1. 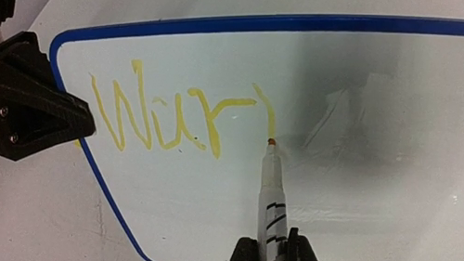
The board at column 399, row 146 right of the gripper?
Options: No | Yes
Yes
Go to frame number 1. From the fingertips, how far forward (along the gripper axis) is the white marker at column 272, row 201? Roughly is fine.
2 centimeters
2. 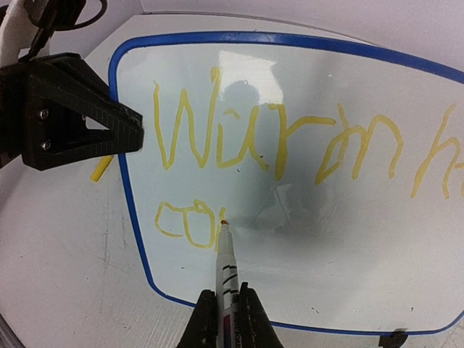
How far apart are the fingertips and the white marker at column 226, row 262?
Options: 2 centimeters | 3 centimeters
2 centimeters
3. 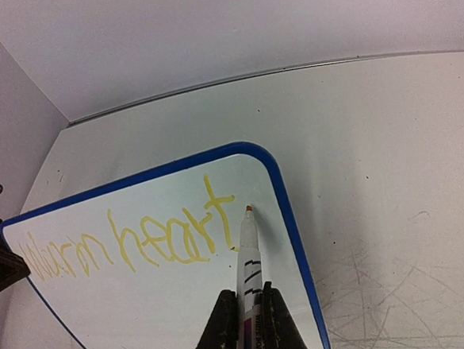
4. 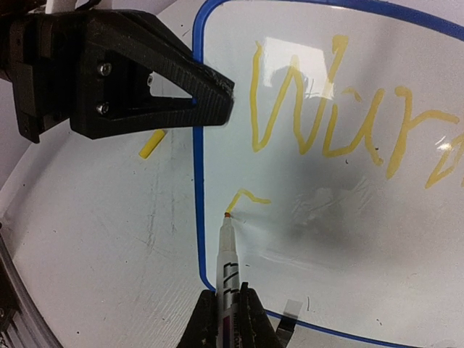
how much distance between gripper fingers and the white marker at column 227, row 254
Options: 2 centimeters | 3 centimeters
2 centimeters
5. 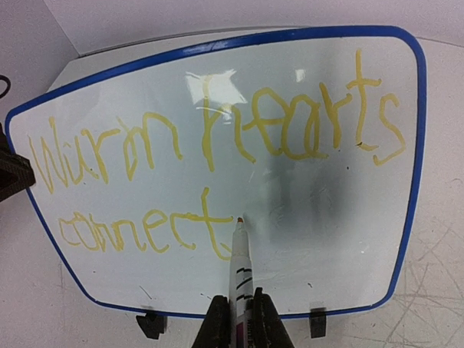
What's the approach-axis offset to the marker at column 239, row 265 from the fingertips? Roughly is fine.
2 centimeters
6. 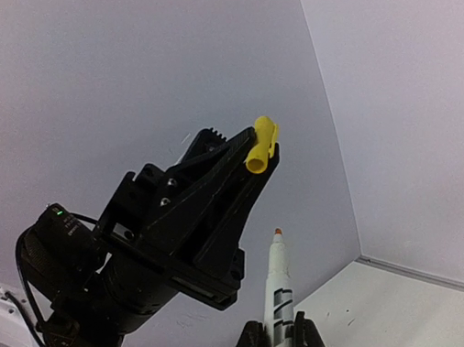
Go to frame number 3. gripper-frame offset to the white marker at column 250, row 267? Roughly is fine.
Left 0 centimeters; up 1 centimeter; forward 1 centimeter
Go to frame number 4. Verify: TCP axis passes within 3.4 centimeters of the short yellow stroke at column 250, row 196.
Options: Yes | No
Yes
